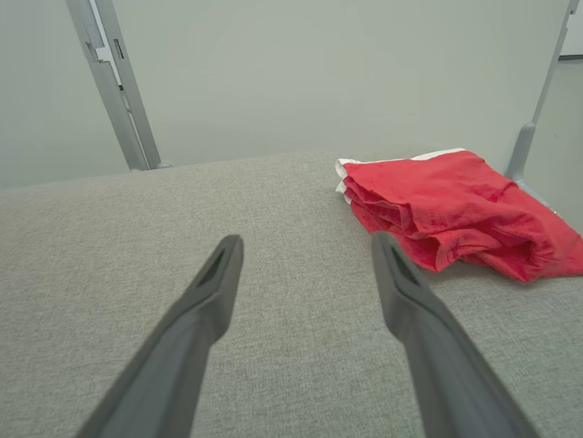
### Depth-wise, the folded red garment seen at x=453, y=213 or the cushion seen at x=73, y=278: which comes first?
The folded red garment

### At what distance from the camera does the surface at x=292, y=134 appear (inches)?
30.3 in

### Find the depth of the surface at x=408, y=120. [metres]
0.794 m

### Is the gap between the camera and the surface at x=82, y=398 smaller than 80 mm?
No

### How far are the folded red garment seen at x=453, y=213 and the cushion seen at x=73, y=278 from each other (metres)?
0.289 m

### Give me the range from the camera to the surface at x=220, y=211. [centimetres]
32.2 cm

